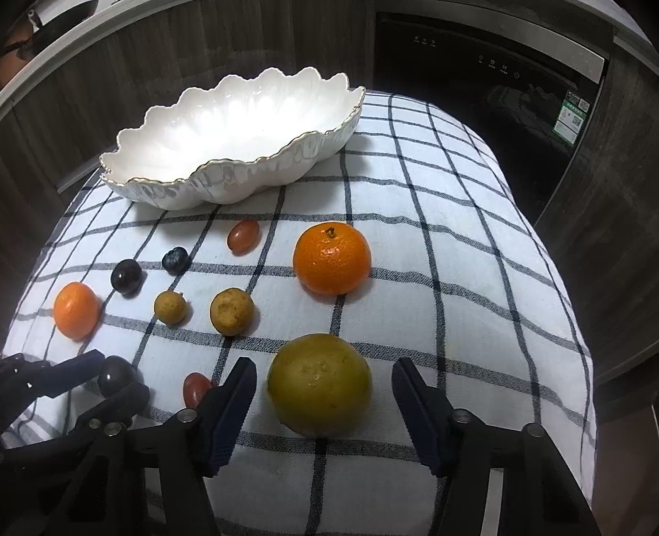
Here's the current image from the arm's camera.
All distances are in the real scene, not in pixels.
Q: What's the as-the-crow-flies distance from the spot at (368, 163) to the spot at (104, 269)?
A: Roughly 0.276 m in a straight line.
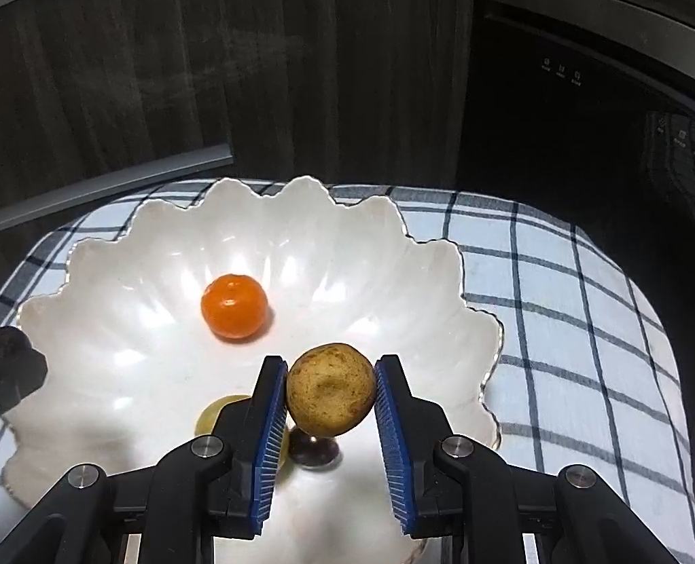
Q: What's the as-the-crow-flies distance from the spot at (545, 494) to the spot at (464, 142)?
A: Roughly 0.709 m in a straight line.
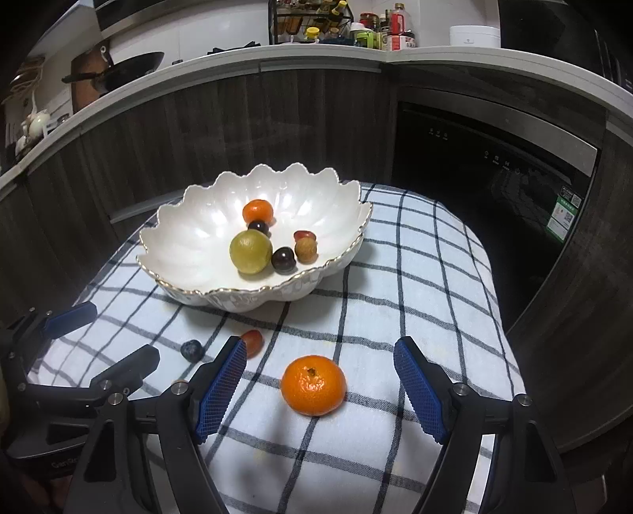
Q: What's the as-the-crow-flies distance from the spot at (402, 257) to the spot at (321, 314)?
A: Roughly 0.130 m in a straight line.
